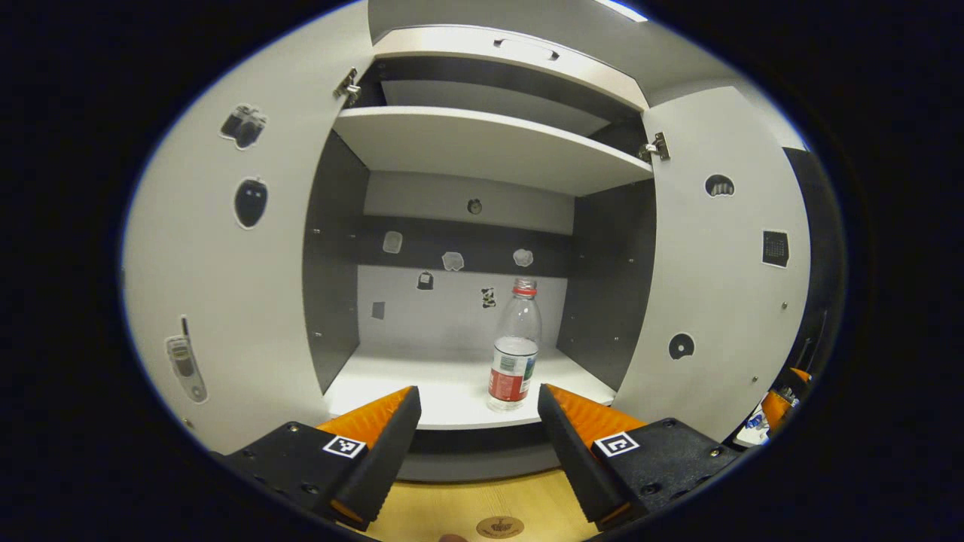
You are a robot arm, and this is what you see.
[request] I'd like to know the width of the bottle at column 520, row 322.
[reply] Best guess: 5.8 cm.
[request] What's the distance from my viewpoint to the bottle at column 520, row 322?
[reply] The bottle at column 520, row 322 sits about 29.1 cm away.
